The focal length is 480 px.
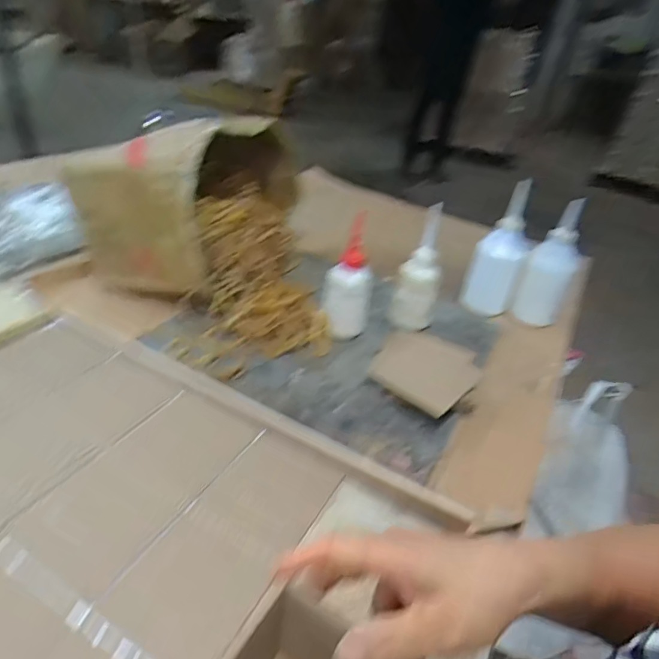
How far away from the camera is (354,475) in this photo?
458 mm

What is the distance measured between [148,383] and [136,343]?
6.2 cm

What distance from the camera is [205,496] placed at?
43.3 cm

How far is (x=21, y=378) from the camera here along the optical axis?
533 mm

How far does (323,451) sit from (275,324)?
206 mm

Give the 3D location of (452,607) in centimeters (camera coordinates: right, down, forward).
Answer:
(6.3, 14.1, 24.2)

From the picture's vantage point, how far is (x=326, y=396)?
564 millimetres

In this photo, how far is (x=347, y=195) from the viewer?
1219 mm

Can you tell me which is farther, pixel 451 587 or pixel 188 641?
pixel 188 641

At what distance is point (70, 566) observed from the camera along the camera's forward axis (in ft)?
1.201

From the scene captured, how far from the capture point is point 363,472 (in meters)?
0.458

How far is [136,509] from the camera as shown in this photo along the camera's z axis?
0.416m

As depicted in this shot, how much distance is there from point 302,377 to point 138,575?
28.0cm

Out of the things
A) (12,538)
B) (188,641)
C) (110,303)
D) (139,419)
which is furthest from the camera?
(110,303)

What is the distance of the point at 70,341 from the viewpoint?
1.912ft

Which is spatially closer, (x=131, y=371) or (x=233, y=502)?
(x=233, y=502)

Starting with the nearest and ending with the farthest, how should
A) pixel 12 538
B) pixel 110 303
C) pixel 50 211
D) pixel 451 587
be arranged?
pixel 451 587, pixel 12 538, pixel 110 303, pixel 50 211

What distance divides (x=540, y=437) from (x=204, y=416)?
0.386 meters

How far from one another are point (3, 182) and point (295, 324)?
2.306 ft

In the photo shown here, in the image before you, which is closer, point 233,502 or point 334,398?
point 233,502

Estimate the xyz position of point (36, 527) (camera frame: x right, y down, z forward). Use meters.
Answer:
(-0.239, 0.161, 0.387)

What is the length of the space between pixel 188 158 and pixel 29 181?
557 millimetres

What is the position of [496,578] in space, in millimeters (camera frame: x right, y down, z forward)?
(88, 131, 251)
